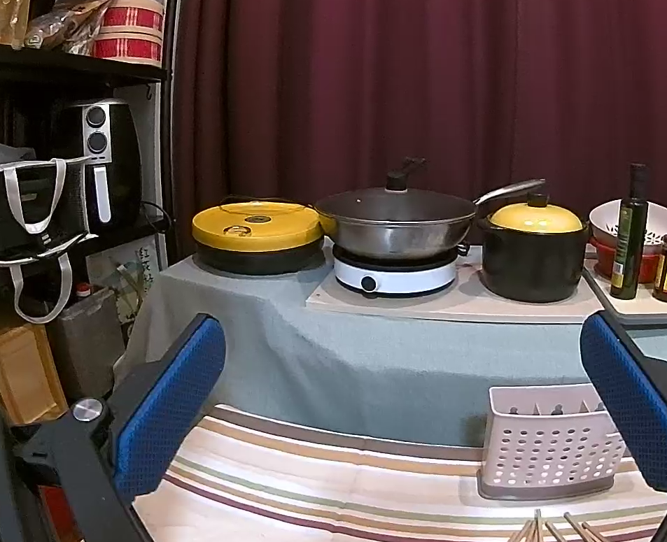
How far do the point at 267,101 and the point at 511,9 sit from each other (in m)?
0.74

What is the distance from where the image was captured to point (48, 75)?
2.305 ft

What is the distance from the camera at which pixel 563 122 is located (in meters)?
0.97

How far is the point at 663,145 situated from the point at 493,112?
505mm

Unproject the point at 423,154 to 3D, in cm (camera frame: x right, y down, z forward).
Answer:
(24.6, -31.8, 113.4)

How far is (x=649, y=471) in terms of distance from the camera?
0.218ft

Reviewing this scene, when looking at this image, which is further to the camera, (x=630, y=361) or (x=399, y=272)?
(x=399, y=272)

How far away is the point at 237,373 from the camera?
820 mm

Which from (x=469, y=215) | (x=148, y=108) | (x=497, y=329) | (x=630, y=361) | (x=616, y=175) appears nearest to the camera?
(x=630, y=361)

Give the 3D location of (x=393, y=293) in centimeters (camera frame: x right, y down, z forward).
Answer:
(11.3, 4.3, 81.6)

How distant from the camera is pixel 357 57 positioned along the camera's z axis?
3.607ft

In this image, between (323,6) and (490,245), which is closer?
(490,245)

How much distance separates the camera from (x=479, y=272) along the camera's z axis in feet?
3.08

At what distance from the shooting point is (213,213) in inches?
38.90

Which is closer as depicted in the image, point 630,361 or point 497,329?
point 630,361

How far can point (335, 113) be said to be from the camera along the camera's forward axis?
1.15 m

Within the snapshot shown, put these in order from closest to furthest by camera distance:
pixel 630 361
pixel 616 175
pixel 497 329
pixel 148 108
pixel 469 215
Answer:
1. pixel 630 361
2. pixel 497 329
3. pixel 469 215
4. pixel 616 175
5. pixel 148 108

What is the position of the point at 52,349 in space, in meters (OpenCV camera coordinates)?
(-0.608, 0.193, 0.777)

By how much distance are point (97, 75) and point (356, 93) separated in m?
0.71

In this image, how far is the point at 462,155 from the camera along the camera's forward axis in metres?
1.11

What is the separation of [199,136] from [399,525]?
113.4 cm

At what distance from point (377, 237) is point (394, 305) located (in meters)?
0.14

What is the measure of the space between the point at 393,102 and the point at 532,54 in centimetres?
40.9
